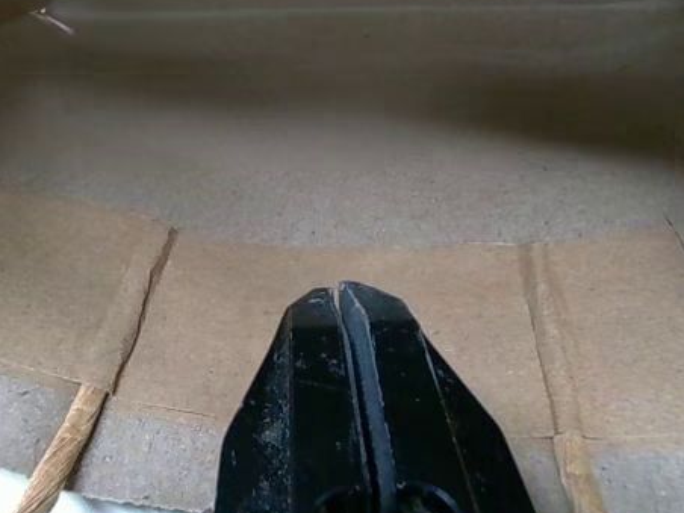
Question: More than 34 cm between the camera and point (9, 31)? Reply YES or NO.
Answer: NO

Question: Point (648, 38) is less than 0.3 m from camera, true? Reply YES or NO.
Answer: YES

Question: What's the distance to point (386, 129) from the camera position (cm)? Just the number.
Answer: 19.6

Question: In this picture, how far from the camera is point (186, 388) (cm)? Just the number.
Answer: 11.2

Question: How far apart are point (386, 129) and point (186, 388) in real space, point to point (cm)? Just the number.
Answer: 11.5

